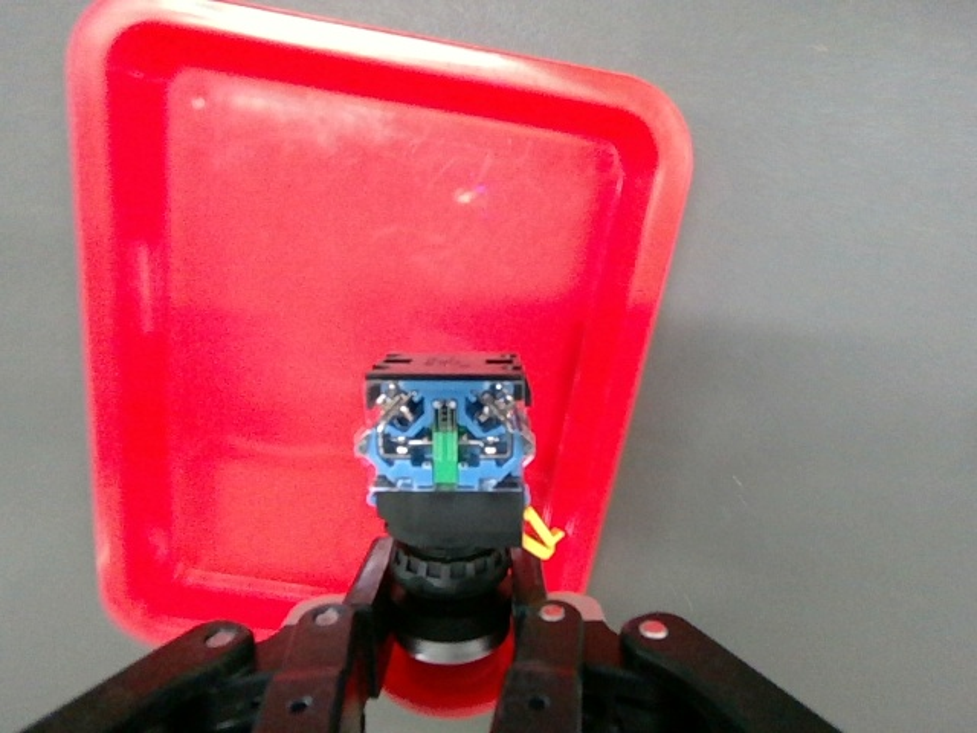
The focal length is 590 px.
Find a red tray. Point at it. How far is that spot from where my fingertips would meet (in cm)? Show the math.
Where the fingertips would meet: pixel (456, 596), depth ≈ 16.4 cm
Red tray: pixel (316, 197), depth ≈ 28.5 cm
Ahead = object depth − fingertip depth = 28.5 − 16.4 = 12.1 cm
Right of the fingertips ≈ -7.5 cm
Down from the fingertips ≈ -14.7 cm
Distance = √(ahead² + right² + down²) = √(12.1² + (-7.5)² + (-14.7)²) = 20.5 cm
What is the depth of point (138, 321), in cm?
29.2
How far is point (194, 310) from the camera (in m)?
0.302
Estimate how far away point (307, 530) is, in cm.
34.7
